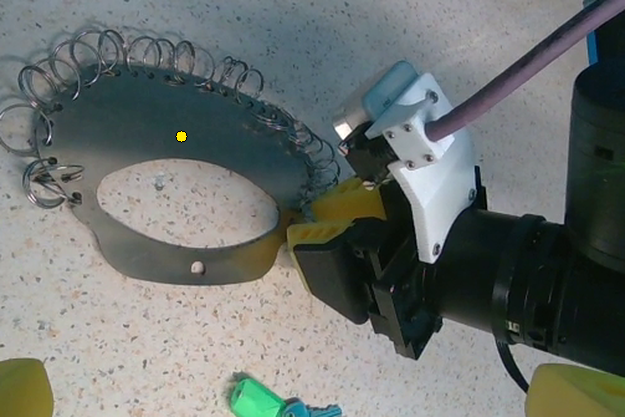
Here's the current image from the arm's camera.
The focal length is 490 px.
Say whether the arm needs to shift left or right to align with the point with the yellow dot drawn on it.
Left

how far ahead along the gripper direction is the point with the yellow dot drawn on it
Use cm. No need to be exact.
19 cm

